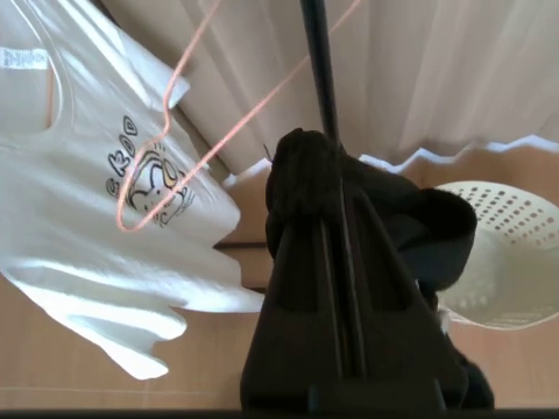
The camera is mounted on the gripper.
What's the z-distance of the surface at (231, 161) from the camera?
around 136.8 centimetres
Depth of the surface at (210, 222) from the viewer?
around 89.8 centimetres
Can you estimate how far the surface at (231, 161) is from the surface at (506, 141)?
around 96.4 centimetres
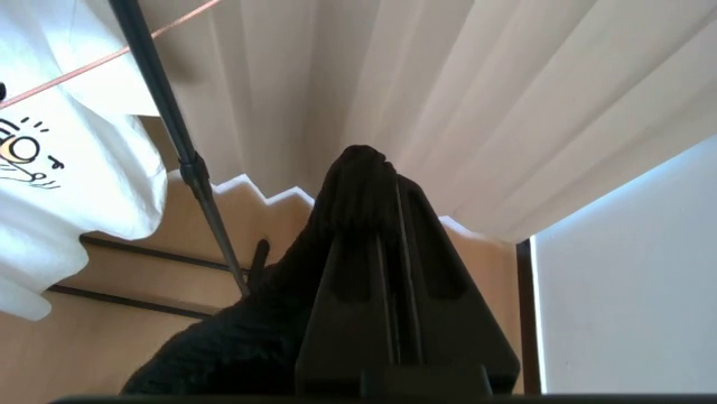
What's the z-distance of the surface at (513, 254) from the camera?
around 146.5 centimetres
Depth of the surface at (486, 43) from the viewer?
around 69.9 centimetres
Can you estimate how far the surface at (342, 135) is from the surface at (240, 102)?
around 29.0 centimetres
